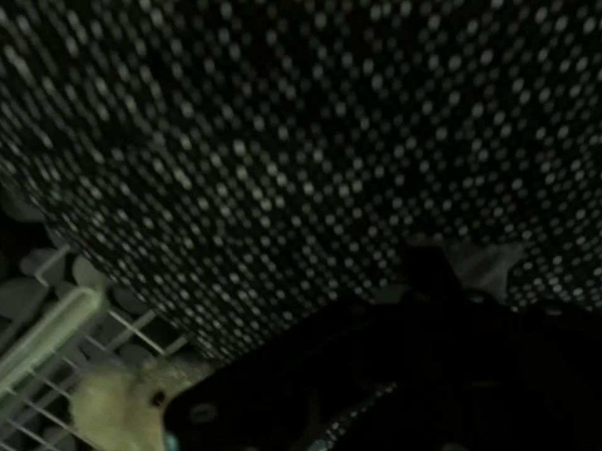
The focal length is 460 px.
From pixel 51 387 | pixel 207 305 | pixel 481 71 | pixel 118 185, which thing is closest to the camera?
pixel 481 71

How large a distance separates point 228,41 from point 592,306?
229 millimetres

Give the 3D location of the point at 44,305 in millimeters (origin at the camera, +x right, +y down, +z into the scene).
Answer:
(-270, 85, 509)

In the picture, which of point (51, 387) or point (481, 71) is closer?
point (481, 71)

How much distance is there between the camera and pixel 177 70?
0.182 m

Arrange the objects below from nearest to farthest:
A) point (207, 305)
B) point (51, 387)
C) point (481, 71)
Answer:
point (481, 71)
point (207, 305)
point (51, 387)

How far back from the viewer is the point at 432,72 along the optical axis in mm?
178

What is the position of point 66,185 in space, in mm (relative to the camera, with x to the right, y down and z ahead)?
(-107, -19, 221)

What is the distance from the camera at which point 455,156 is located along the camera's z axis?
194 millimetres

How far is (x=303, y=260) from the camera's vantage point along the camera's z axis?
22.3cm

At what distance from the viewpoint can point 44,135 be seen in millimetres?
209

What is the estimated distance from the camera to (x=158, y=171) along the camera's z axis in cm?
20.6

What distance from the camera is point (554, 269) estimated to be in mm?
227

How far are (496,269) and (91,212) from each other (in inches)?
7.76

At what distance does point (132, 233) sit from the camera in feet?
0.759

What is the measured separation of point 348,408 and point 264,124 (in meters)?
0.116

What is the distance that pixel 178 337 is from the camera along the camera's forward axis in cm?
28.4

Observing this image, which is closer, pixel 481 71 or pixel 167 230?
pixel 481 71

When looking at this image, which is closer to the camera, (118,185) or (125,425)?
(118,185)

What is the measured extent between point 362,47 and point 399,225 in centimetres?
8.1

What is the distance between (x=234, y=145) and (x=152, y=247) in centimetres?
7.5

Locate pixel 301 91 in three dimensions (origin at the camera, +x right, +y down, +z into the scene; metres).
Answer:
(0.000, -0.053, 0.182)

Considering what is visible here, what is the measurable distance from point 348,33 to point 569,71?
92mm
